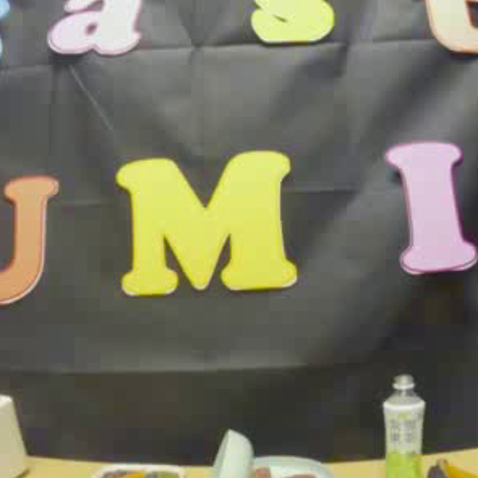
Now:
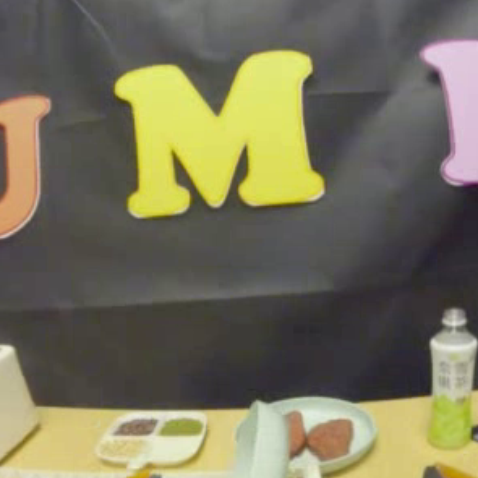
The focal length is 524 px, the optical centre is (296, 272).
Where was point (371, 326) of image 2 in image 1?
[336, 398]
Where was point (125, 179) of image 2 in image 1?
[121, 259]
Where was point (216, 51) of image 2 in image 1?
[207, 148]
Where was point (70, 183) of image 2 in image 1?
[71, 259]
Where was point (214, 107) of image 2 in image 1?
[203, 200]
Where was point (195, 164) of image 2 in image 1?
[183, 250]
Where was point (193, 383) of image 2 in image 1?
[172, 442]
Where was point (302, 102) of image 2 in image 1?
[280, 199]
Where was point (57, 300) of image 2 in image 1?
[52, 363]
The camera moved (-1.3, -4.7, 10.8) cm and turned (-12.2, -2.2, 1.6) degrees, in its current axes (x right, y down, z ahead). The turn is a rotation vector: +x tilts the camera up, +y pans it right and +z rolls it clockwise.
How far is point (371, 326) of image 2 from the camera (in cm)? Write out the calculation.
Match in image 1: (336, 398)
Lens distortion: too large to triangulate
Depth ≈ 92.8 cm
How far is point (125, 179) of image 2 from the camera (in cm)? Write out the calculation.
Match in image 1: (121, 259)
Lens distortion: too large to triangulate
Depth ≈ 87.9 cm
